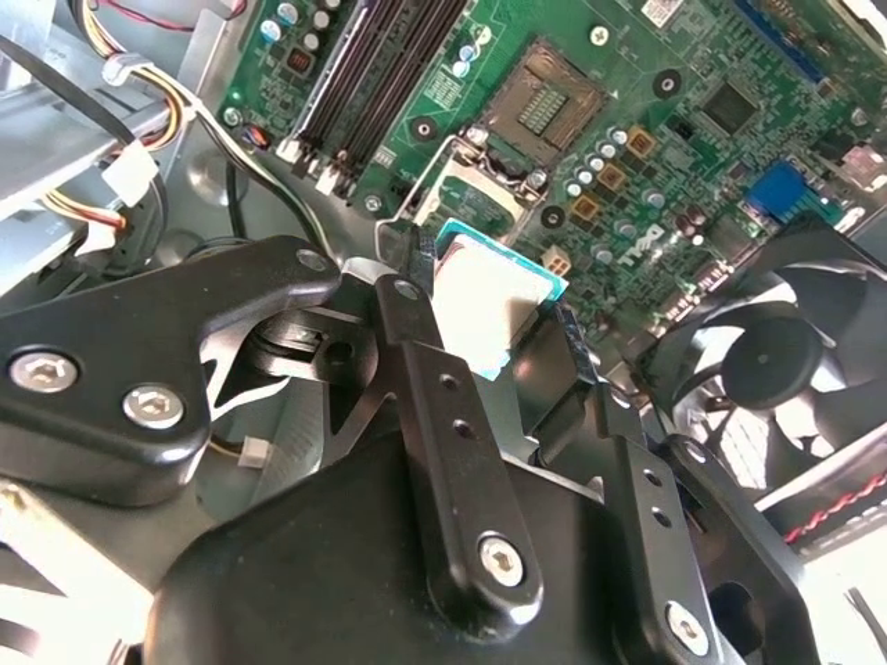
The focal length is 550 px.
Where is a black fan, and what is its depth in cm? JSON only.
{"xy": [776, 360], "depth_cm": 18.8}
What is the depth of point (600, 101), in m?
0.235
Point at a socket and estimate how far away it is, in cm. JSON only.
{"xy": [555, 104], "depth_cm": 23.7}
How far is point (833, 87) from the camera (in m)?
0.227
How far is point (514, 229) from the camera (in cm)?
26.6
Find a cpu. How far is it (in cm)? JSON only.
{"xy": [492, 297], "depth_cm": 15.0}
